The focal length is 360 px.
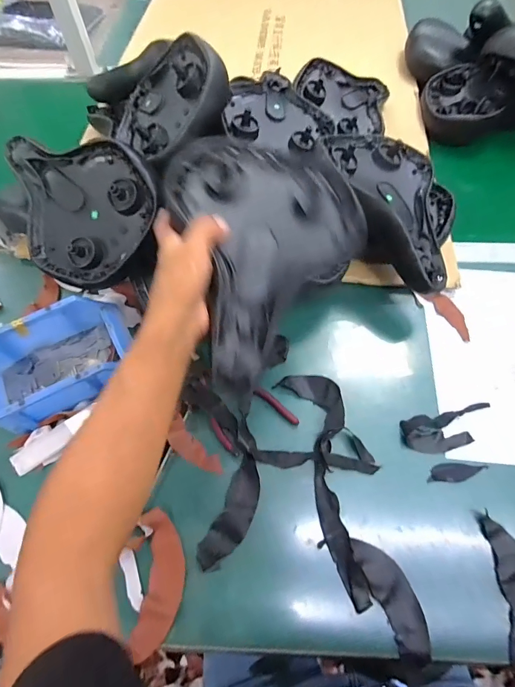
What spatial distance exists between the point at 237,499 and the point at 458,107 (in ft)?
2.597

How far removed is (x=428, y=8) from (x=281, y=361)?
1765 mm

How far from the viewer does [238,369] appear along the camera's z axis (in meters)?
0.320

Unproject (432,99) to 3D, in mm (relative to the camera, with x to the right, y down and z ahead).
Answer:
(362, -505, 753)

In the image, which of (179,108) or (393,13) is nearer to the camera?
(179,108)

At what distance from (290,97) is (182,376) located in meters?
0.528

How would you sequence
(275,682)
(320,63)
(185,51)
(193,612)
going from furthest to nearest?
(320,63), (185,51), (275,682), (193,612)

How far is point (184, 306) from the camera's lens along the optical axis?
295 mm

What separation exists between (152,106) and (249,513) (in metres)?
0.570

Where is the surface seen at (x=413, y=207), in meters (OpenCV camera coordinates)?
(0.211, -0.183, 0.491)

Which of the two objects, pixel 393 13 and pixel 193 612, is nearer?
pixel 193 612

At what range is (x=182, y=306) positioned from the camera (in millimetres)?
295

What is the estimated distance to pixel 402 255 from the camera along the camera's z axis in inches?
18.69

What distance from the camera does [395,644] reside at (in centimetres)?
35.5

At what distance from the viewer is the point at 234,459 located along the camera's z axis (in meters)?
0.434

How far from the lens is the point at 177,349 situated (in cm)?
30.3

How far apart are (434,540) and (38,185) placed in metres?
0.654

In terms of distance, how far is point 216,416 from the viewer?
44.8 centimetres

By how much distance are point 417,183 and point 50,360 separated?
553 millimetres

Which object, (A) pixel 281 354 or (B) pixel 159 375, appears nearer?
(B) pixel 159 375

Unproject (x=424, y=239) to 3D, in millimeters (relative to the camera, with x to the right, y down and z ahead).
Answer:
(221, -138, 482)

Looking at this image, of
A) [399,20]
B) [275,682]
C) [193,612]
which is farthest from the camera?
[399,20]

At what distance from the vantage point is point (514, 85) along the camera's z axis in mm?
706
